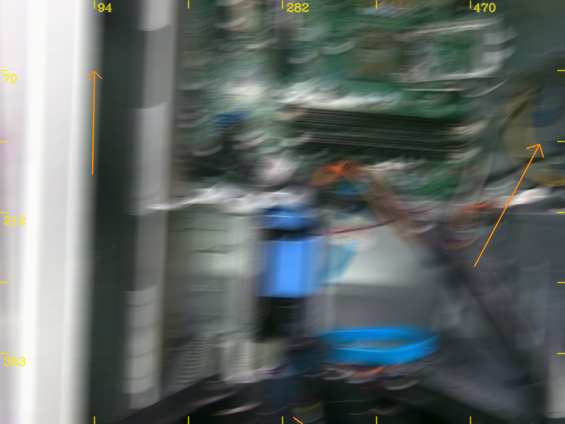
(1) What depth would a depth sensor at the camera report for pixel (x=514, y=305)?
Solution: 25.1 centimeters
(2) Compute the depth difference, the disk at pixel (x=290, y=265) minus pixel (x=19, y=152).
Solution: -14.6 centimeters
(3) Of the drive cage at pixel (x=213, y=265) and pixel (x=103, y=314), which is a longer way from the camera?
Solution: the drive cage at pixel (x=213, y=265)
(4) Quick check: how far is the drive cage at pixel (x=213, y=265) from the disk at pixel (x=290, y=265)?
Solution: 16.8 centimeters
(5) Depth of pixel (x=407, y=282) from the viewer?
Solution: 33.3 centimeters
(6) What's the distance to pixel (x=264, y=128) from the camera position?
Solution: 30.0 centimeters
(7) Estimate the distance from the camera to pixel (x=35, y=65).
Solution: 30.8 centimeters
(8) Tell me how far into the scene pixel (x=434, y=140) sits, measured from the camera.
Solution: 30.2 centimeters
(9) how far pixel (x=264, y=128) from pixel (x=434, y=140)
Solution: 14.8 centimeters
